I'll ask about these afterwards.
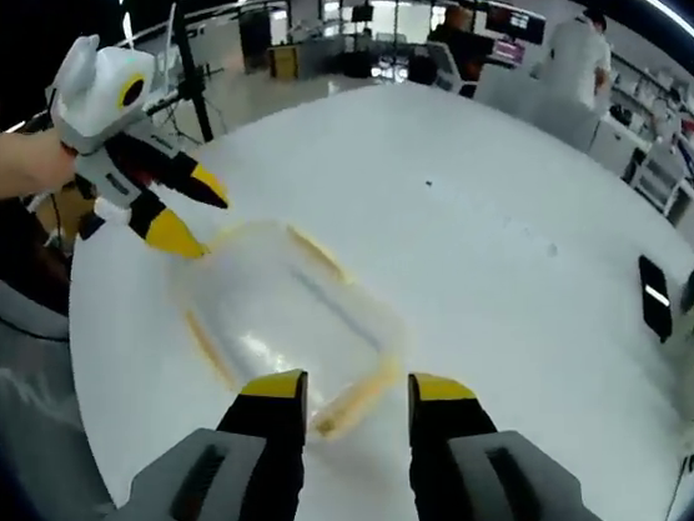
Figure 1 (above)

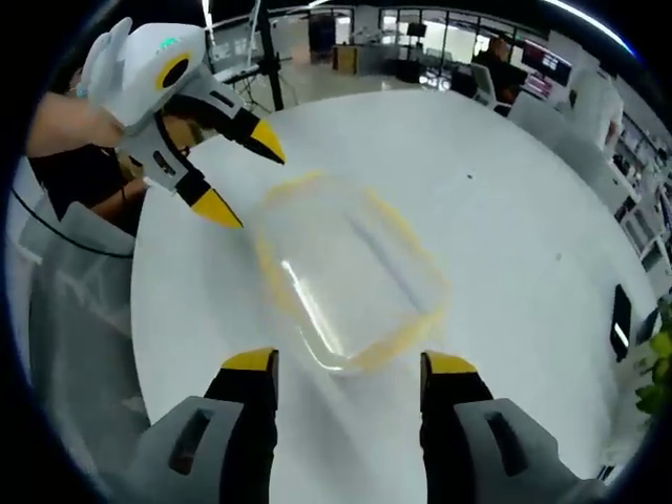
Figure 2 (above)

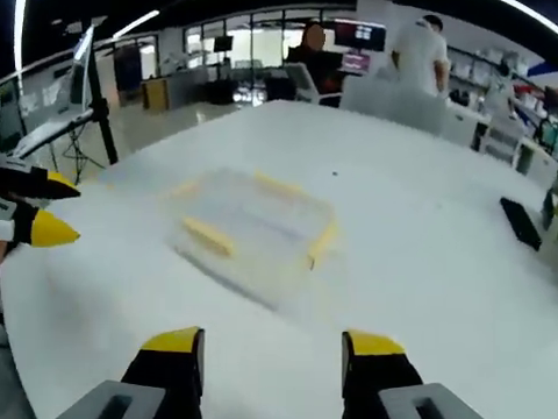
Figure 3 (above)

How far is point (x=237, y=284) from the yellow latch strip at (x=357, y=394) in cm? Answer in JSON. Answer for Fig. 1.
{"estimate_cm": 16.6}
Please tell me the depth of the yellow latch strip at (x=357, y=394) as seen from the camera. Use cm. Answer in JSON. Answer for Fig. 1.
{"estimate_cm": 19.2}
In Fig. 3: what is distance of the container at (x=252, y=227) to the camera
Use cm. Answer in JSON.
{"estimate_cm": 32.6}
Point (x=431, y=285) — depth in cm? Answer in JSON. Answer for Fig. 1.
{"estimate_cm": 25.4}
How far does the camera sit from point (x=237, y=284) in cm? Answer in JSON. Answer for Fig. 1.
{"estimate_cm": 26.6}
